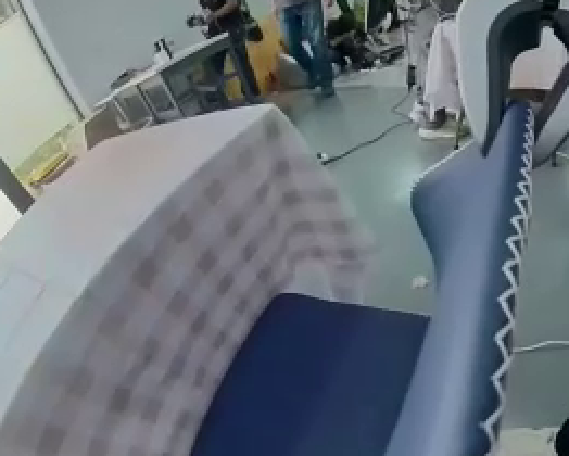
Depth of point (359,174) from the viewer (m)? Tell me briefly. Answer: Roughly 1.81 m from the viewpoint.
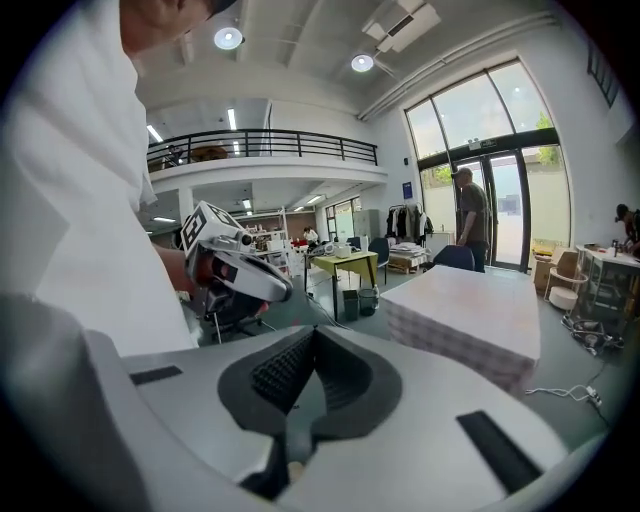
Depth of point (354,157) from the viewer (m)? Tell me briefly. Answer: Roughly 4.07 m from the viewpoint.
